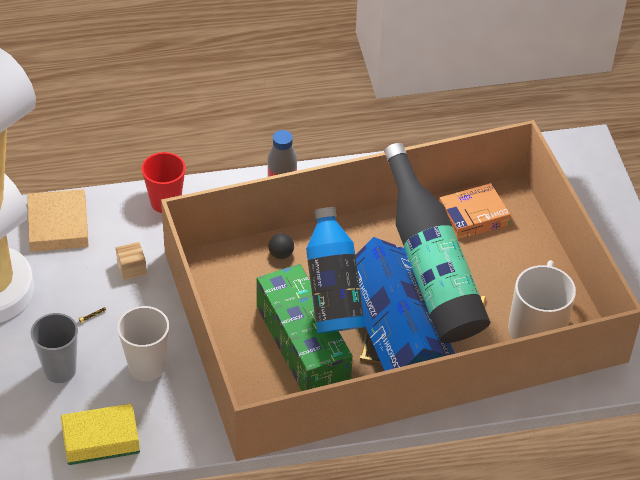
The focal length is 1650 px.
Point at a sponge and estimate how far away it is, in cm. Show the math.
Pixel: (100, 434)
Opposite edges: (64, 440), (136, 428)
Apparent size = sqrt((136 - 64)**2 + (440 - 428)**2) = 73 px
Real size ~ 10.0 cm
Distance = focal length * real size / apparent size = 1650 * 10.0 / 73 = 226.0 cm
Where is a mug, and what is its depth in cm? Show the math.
Pixel: (542, 296)
Opposite edges: (513, 296), (572, 307)
Apparent size = sqrt((572 - 513)**2 + (307 - 296)**2) = 60 px
Real size ~ 8.5 cm
Distance = focal length * real size / apparent size = 1650 * 8.5 / 60 = 233.8 cm
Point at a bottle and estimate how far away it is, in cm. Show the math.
Pixel: (333, 276)
Opposite edges: (325, 208), (341, 330)
Apparent size = sqrt((341 - 325)**2 + (330 - 208)**2) = 123 px
Real size ~ 17.5 cm
Distance = focal length * real size / apparent size = 1650 * 17.5 / 123 = 234.8 cm
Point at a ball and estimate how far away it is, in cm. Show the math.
Pixel: (281, 246)
Opposite edges: (268, 246), (293, 246)
Apparent size = 293 - 268 = 25 px
Real size ~ 3.8 cm
Distance = focal length * real size / apparent size = 1650 * 3.8 / 25 = 250.8 cm
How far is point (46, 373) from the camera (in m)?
2.359
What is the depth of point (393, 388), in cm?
227.8
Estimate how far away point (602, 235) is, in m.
2.586
